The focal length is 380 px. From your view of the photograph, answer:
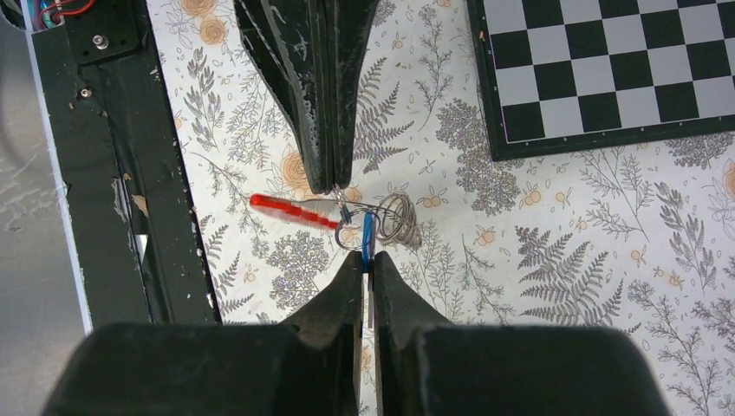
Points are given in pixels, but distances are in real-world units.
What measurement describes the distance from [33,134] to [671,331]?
2.152 ft

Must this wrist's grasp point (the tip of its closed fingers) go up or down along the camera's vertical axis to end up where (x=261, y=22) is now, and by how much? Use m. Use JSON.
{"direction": "up", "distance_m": 0.089}

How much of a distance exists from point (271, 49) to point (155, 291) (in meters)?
0.31

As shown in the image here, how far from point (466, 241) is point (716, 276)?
0.23m

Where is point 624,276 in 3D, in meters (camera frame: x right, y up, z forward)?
(0.239, -0.060, 0.351)

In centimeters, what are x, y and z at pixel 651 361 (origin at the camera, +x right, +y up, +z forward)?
(26.0, -13.9, 34.3)

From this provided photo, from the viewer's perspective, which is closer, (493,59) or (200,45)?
(493,59)

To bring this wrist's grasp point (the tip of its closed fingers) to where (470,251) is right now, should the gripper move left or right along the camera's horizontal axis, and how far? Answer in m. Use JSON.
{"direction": "right", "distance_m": 0.095}

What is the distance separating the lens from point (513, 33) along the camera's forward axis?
35.3 cm

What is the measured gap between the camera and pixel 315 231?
1.197ft

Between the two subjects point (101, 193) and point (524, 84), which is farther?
point (101, 193)

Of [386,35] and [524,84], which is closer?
[524,84]

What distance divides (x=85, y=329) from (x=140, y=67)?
10.61 inches

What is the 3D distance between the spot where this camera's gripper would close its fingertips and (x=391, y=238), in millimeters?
213

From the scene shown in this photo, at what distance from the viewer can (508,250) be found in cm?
35.7

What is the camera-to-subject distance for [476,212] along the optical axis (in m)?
0.36

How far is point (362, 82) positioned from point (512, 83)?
5.66 inches

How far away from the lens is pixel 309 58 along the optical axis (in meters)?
0.12

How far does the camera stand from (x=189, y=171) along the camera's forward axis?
0.37 m

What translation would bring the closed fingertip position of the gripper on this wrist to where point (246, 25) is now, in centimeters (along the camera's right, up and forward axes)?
(-5.1, 9.5, 0.4)

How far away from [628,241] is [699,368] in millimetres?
130

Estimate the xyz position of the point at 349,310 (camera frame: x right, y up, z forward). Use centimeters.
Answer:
(-0.5, -2.3, 8.7)

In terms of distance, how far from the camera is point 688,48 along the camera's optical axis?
0.35m

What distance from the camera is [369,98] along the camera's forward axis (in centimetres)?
37.4

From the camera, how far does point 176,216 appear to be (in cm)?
37.0
